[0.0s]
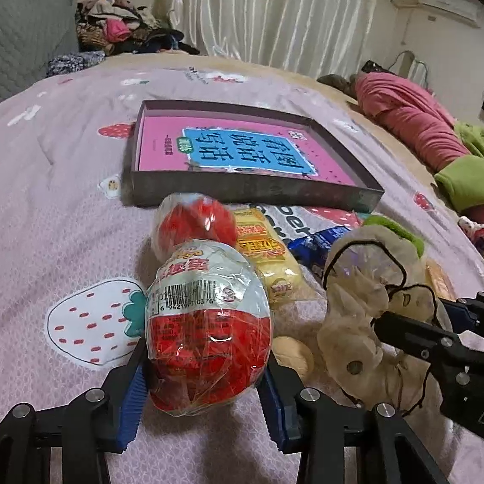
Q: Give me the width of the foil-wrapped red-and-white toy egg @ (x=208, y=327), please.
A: 4.8 centimeters.
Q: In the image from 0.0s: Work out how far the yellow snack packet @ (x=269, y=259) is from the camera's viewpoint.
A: 16.2 centimeters.
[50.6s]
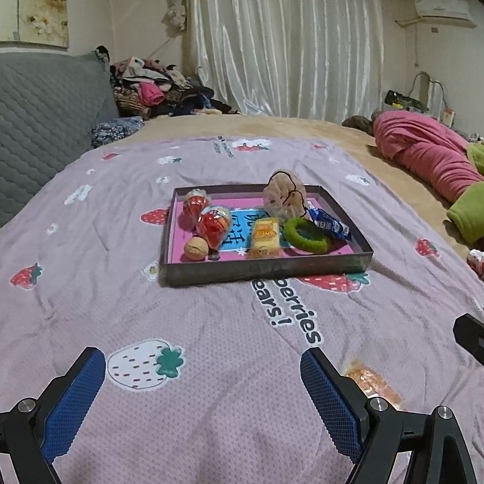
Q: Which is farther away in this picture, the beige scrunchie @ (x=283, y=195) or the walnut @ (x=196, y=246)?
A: The beige scrunchie.
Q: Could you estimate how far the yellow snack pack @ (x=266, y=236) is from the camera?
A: 35.2 centimeters.
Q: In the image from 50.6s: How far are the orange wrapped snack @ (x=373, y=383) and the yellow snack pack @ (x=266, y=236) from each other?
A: 23.6 centimeters.
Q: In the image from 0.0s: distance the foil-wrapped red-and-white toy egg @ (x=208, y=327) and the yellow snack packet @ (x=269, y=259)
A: 9.0 centimeters.
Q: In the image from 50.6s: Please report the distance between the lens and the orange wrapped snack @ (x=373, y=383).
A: 18.3 centimeters.
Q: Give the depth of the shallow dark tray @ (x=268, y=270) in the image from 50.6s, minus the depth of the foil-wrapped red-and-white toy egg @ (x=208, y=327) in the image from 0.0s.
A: 25.2 centimeters.
